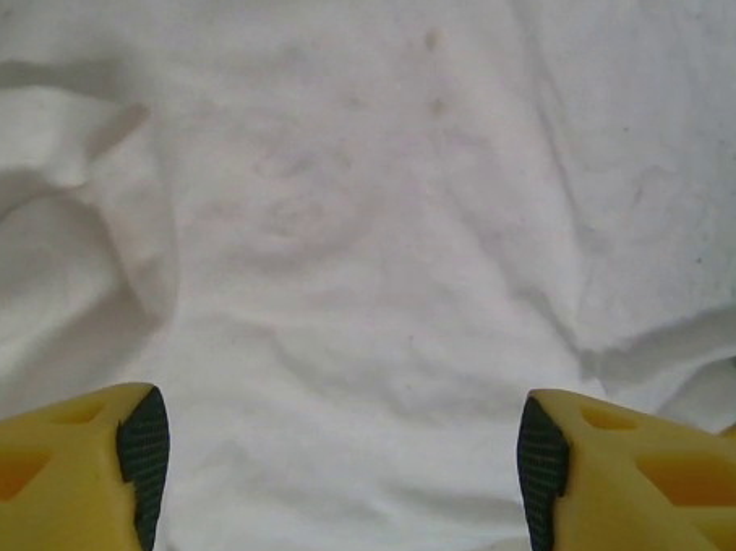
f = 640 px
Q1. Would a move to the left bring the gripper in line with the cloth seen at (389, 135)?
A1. No.

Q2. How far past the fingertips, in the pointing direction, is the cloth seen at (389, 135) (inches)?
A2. About 5.7 in.

